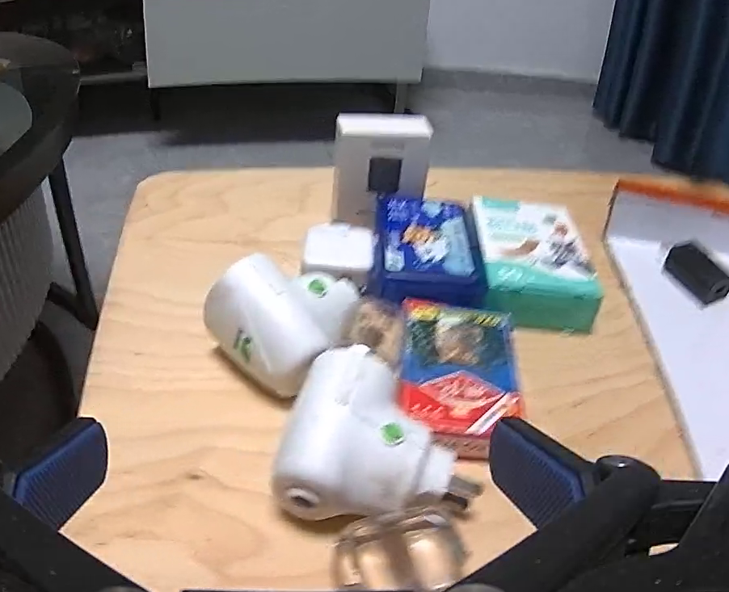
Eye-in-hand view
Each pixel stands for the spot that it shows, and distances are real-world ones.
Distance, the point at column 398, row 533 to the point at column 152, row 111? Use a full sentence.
distance from the point at column 398, row 533 to the point at column 152, row 111 is roughly 149.7cm

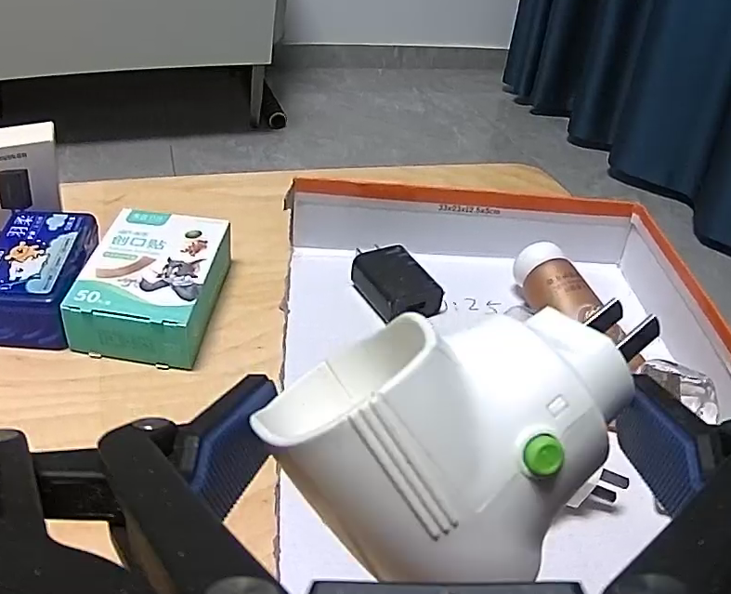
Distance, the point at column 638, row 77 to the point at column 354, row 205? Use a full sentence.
distance from the point at column 638, row 77 to the point at column 354, row 205 is roughly 117.6cm

